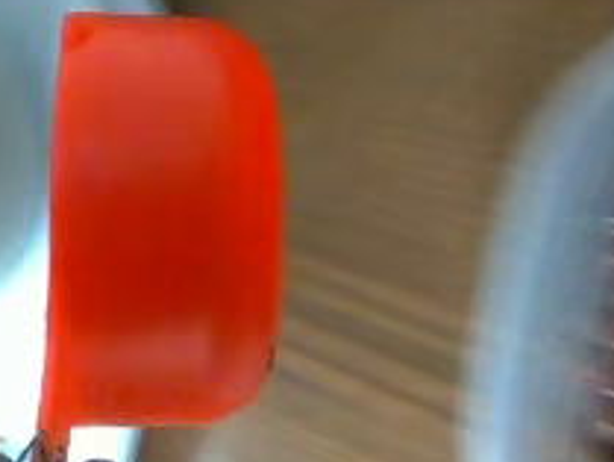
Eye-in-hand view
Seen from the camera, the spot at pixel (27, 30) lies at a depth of 29.7 cm.
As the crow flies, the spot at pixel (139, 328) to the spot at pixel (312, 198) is 18.9 cm.
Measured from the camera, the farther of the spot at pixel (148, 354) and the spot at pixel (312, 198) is the spot at pixel (312, 198).
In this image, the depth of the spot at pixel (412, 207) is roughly 27.1 cm.
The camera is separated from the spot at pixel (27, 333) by 32.1 cm.
